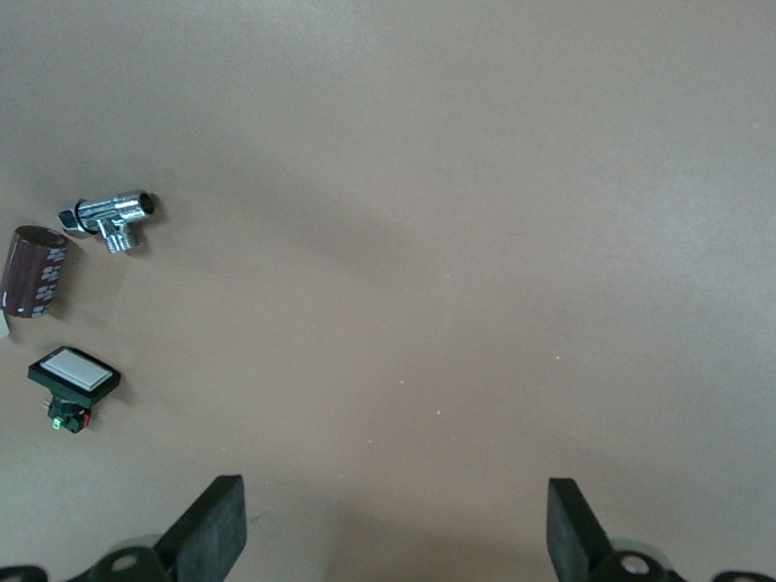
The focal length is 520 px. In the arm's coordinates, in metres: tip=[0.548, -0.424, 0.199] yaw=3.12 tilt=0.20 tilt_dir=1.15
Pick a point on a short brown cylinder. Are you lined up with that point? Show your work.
Short brown cylinder: pixel (40, 247)
Where the gripper would land: (436, 321)
Gap right in the image ~ -0.267 m
Gap up in the image ~ 0.058 m
Image right, in the arm's axes = (cos(yaw), sin(yaw)) = (cos(3.12), sin(3.12)) = (-1.000, 0.022)
Image up, in the arm's axes = (-sin(yaw), cos(yaw)) = (-0.022, -1.000)
Move = gap right * image right + gap up * image up = -0.267 * (-1.000, 0.022) + 0.058 * (-0.022, -1.000) = (0.266, -0.064) m
New position = tip + move = (0.548, -0.424) + (0.266, -0.064) = (0.814, -0.488) m
Length of the move = sqrt(0.266**2 + (-0.064)**2) = 0.274 m
Lined up (within 0.02 m)? 0.274 >= 0.02, so no
